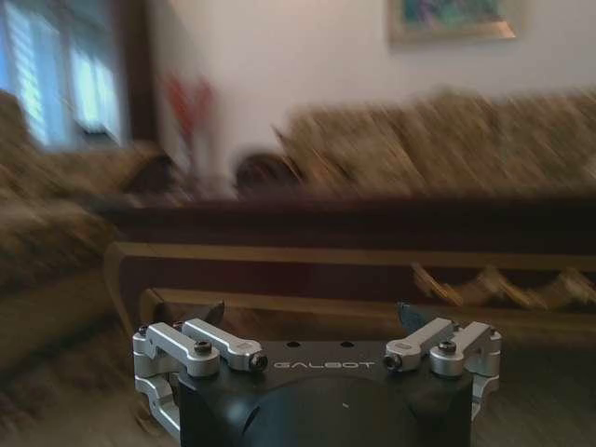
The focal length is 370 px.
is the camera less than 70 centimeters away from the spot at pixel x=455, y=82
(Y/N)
N.

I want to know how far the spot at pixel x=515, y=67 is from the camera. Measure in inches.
65.0 inches.

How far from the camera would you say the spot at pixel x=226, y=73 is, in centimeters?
203.3 centimeters.

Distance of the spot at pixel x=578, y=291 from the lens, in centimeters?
45.6 centimeters.

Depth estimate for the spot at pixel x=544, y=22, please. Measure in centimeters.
159.6 centimeters.

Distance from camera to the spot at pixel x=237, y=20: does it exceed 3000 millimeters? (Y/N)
N.

